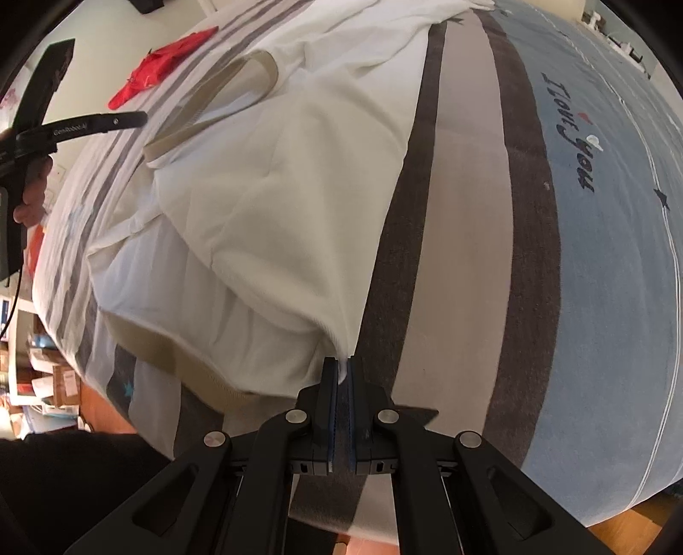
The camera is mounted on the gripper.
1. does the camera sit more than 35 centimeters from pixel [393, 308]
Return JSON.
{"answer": false}
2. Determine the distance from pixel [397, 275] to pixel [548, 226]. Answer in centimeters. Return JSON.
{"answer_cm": 12.0}
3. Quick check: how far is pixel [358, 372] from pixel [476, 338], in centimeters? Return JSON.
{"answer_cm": 8.0}
